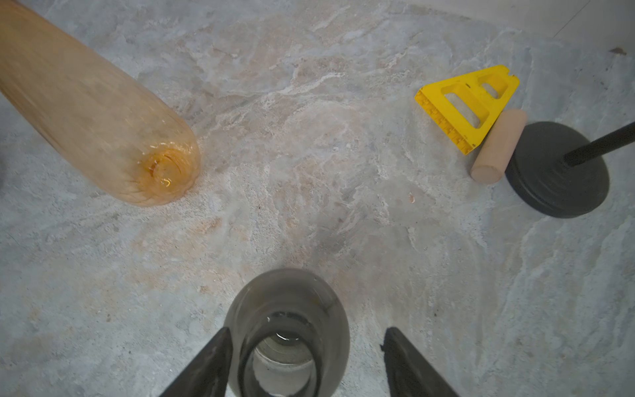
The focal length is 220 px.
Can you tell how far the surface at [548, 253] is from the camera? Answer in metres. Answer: 0.247 metres.
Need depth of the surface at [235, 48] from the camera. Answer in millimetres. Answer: 312 millimetres.
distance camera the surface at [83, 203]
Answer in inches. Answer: 9.4 inches.
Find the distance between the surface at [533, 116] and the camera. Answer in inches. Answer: 11.9 inches.
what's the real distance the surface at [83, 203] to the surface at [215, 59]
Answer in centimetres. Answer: 22.8 centimetres.
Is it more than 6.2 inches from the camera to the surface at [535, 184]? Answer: Yes.
